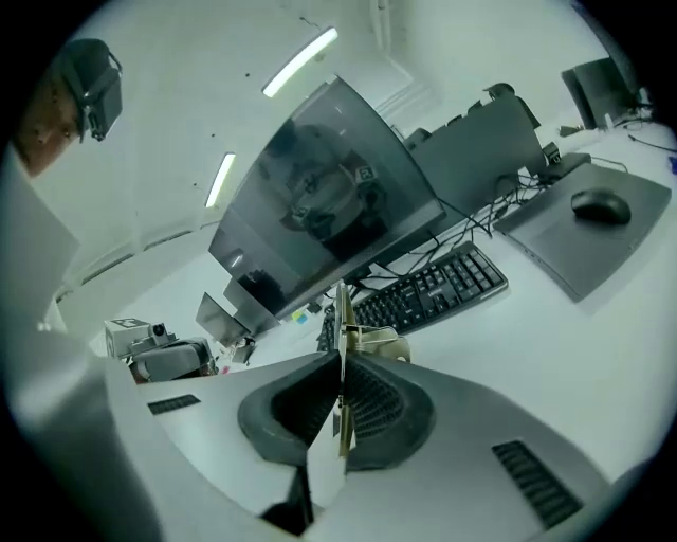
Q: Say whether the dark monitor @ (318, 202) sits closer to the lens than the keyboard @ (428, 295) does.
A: No
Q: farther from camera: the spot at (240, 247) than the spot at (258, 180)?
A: Yes
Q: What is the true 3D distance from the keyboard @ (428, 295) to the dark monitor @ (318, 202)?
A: Roughly 296 millimeters
